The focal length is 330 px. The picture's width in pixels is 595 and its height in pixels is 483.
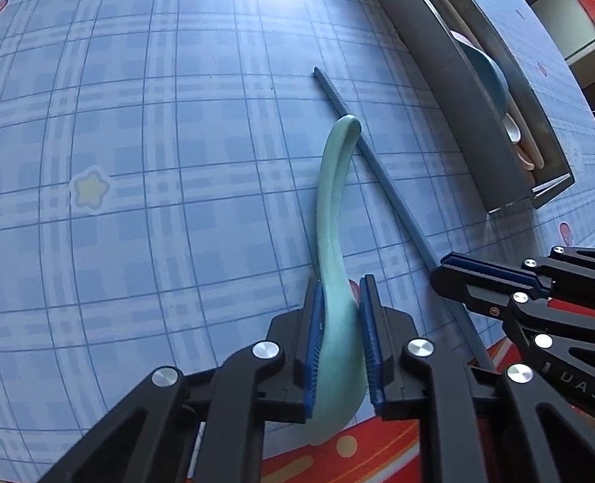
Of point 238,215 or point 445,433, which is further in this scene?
point 238,215

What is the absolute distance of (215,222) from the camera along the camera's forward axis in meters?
0.126

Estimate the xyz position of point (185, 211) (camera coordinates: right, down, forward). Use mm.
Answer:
(-44, -11, 123)

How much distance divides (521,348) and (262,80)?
0.564 feet

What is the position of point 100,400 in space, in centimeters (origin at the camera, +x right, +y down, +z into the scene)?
(-7.6, 6.1, 9.6)

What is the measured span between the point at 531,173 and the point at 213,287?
0.807 feet

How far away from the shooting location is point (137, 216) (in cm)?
11.6

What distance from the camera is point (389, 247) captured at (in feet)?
0.497

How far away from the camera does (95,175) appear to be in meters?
0.112

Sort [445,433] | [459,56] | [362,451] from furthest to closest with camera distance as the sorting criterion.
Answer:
[459,56]
[362,451]
[445,433]

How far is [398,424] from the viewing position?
0.133 metres

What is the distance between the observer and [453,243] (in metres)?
0.167

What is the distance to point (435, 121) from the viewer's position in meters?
0.185

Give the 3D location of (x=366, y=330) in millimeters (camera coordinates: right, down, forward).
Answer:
(20, 27, 94)

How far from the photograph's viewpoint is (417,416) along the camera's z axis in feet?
0.223

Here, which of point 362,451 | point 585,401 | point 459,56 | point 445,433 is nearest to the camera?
point 445,433

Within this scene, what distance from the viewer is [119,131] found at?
118 mm

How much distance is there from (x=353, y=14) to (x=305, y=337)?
212mm

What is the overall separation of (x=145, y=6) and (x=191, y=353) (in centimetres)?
17.7

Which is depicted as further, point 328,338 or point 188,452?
point 328,338

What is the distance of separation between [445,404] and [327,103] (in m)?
0.148

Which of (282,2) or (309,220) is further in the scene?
(282,2)

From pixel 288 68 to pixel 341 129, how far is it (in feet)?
0.167
